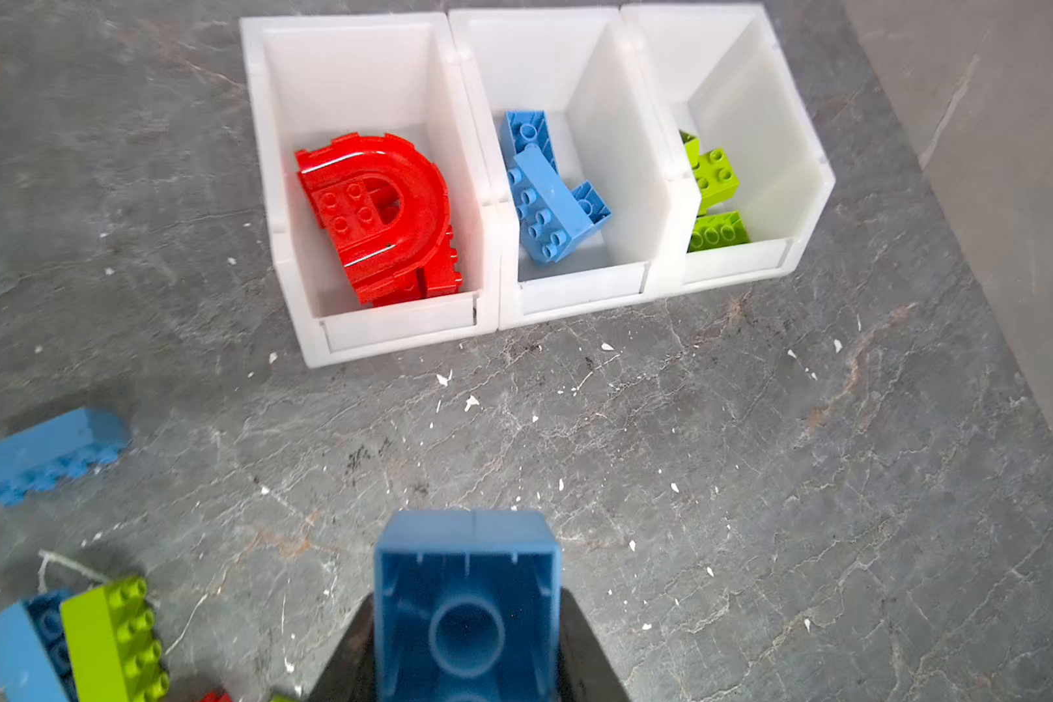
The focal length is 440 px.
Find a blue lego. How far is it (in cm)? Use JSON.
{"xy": [469, 568], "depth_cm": 7.5}
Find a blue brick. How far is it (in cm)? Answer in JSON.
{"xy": [22, 644], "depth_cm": 20.6}
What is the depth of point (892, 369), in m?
0.369
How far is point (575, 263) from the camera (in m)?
0.335
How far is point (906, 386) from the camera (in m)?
0.368
